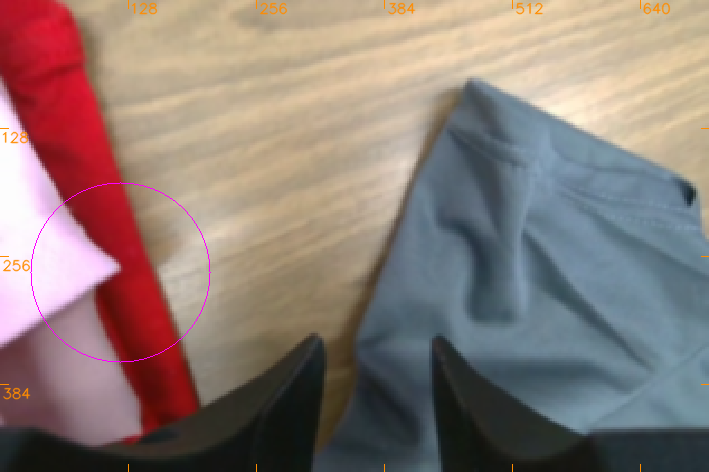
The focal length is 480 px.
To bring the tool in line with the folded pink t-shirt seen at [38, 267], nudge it left.
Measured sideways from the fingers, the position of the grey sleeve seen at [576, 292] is 0.077 metres right.
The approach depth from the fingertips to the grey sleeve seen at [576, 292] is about 0.037 metres.
